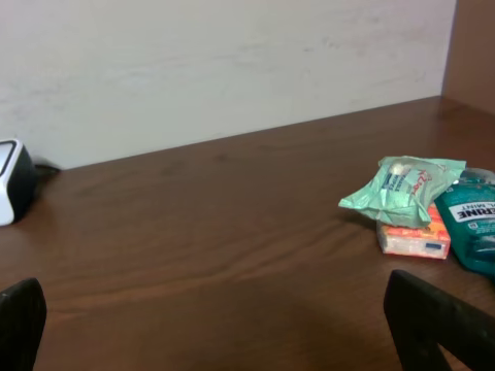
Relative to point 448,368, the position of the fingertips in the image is higher.
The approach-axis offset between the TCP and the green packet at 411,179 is 21.8 centimeters.
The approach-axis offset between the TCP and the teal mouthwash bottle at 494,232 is 16.6 centimeters.
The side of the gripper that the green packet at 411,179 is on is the right.
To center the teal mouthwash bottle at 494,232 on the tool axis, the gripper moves 23.9 centimeters to the right and 8.1 centimeters down.
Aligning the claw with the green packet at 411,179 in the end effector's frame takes 19.1 centimeters to the right and 5.6 centimeters down.
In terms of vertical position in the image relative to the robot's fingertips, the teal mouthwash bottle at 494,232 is further up.
